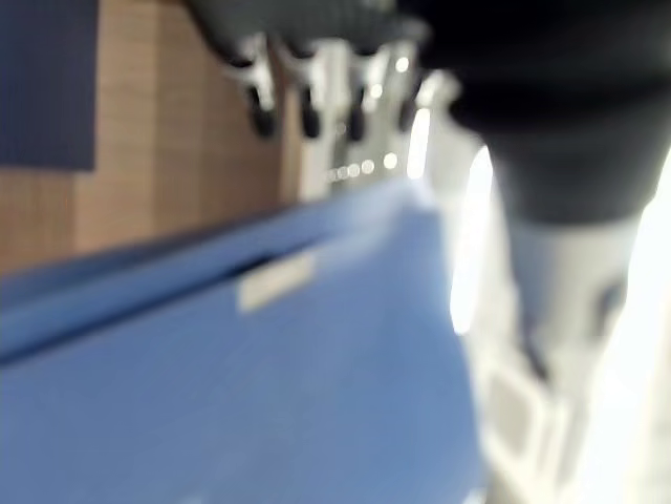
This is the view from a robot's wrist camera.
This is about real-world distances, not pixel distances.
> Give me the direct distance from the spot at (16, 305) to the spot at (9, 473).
1.8 inches
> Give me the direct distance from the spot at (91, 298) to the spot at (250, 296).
1.8 inches
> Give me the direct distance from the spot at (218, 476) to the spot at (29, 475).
2.2 inches
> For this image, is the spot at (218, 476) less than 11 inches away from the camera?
Yes
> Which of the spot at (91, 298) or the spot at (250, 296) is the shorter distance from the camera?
The spot at (91, 298)
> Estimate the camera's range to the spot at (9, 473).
3.4 inches
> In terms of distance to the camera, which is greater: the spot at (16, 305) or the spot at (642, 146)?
The spot at (642, 146)
